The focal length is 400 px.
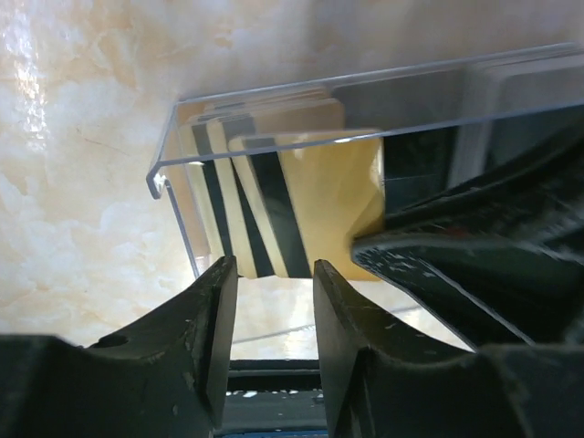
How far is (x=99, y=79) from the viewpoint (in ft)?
0.531

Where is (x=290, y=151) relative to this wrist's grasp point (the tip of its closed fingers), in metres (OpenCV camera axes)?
(0.007, -0.046, 0.007)

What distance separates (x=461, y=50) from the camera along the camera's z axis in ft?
0.594

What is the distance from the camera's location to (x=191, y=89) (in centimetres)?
17.1

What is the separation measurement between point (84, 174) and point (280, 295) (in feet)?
0.446

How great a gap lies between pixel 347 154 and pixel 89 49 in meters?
0.112

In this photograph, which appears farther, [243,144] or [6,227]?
[6,227]

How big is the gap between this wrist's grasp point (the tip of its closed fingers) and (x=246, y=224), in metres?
0.037

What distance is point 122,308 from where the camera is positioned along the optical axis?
9.44 inches

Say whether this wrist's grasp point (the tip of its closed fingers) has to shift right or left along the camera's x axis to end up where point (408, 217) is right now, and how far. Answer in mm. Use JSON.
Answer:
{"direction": "right", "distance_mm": 52}

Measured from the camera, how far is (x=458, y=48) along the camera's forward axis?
180 mm

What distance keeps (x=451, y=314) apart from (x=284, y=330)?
5.74 inches

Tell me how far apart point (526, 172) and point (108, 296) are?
0.724 feet

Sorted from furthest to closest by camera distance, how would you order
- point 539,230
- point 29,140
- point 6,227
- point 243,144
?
point 6,227 > point 29,140 > point 243,144 > point 539,230

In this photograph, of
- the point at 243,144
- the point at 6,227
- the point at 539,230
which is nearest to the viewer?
the point at 539,230

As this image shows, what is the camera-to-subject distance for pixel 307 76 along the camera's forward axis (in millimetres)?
176

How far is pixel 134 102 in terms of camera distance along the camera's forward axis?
17.0 centimetres

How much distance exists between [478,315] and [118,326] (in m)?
0.209

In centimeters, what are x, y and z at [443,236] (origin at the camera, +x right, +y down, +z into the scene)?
(4.9, 0.6, 12.9)

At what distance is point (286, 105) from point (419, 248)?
77 millimetres

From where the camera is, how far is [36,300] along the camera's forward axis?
22.5 cm

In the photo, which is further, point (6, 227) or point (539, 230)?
point (6, 227)

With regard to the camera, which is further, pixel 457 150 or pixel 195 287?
pixel 457 150

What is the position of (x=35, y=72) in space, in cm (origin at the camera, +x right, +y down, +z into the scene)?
(-10.6, -6.0, 15.6)

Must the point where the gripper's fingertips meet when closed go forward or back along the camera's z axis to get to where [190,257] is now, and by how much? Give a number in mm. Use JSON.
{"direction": "forward", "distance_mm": 71}

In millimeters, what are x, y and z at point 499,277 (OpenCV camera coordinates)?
(66, 19, 128)

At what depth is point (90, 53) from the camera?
15.6 cm
